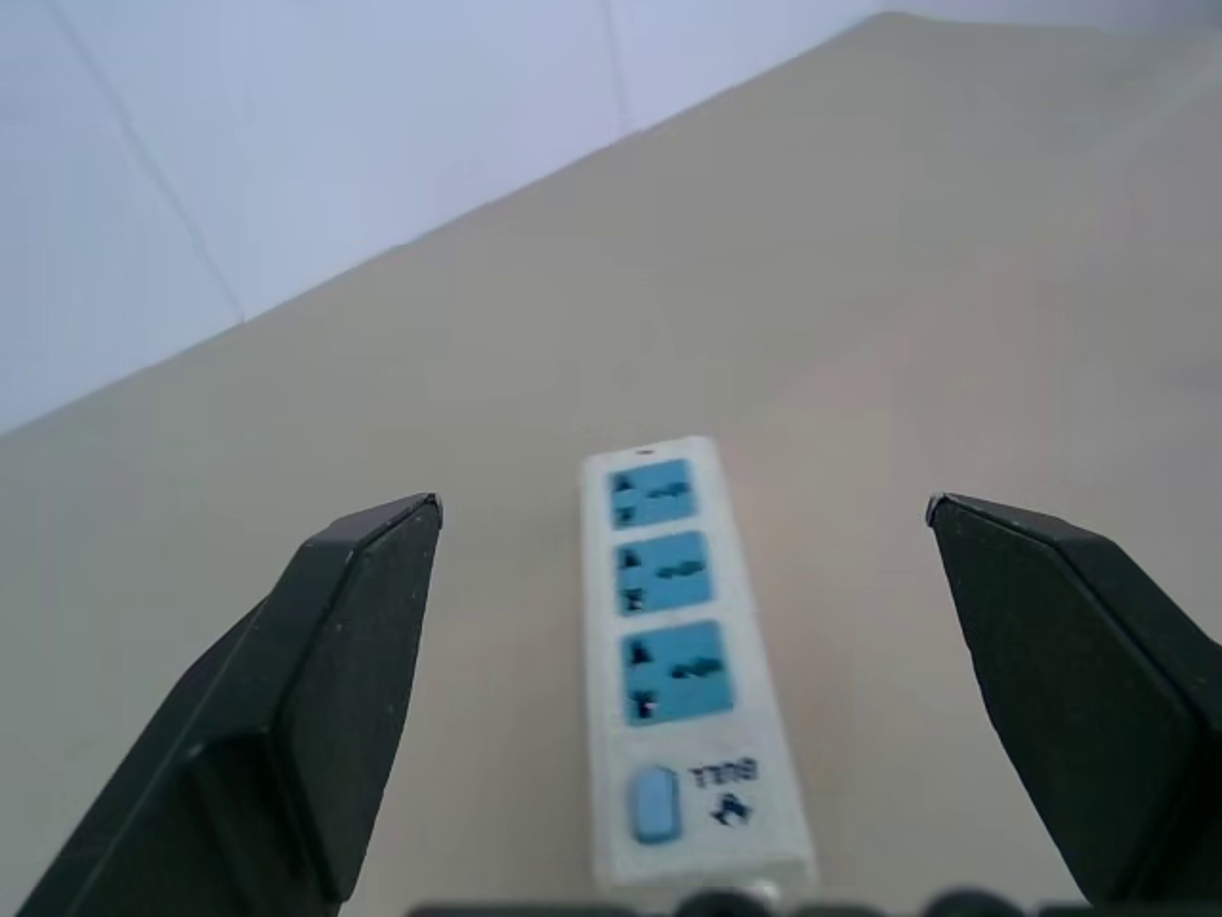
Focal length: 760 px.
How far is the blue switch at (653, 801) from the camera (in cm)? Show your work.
Actual span ≈ 1.9 cm
Opposite edges: (650, 766), (657, 842)
Span in the image = √((657 − 650)² + (842 − 766)²) = 76 px
Depth = focal length × actual span ÷ span in the image = 760 × 1.9 ÷ 76 = 19.0 cm
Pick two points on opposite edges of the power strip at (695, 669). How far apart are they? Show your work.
Actual span ≈ 5.4 cm
Opposite edges: (586, 677), (767, 665)
Span in the image = √((767 − 586)² + (677 − 665)²) = 181 px
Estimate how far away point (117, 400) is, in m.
0.57
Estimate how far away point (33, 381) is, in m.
0.51
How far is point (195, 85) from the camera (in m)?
0.48
